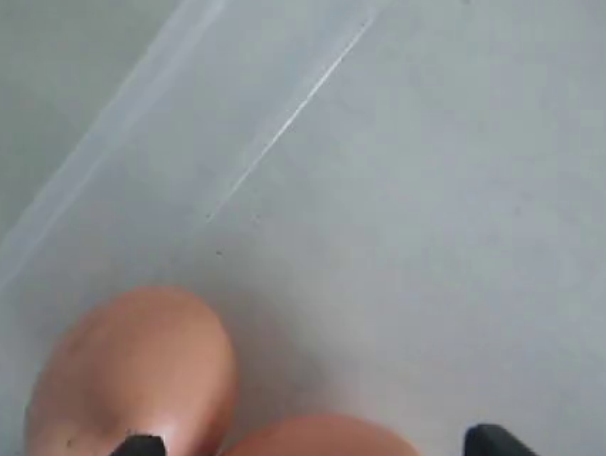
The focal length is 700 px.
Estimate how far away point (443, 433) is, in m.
0.170
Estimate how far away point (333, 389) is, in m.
0.176
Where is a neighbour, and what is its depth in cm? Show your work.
Pixel: (130, 379)
Opposite edges: (30, 403), (236, 385)
Size in the image = √((236 - 30)² + (403 - 385)²) = 207 px
Physical size ≈ 4.2 cm
Depth = focal length · physical size / size in the image = 700 · 4.2 / 207 = 14.2 cm
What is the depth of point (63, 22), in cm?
19.3
